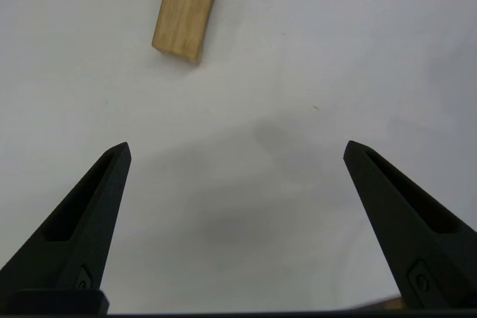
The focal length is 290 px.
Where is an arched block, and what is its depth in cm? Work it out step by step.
Position in the image: (182, 28)
Opposite edges: (157, 20), (205, 32)
Span in the image = √((205 - 157)² + (32 - 20)²) = 49 px
True span ≈ 2.9 cm
Depth = focal length × true span / span in the image = 290 × 2.9 / 49 = 17.2 cm
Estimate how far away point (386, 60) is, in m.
0.20
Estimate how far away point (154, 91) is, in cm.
20.5
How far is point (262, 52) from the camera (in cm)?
19.8
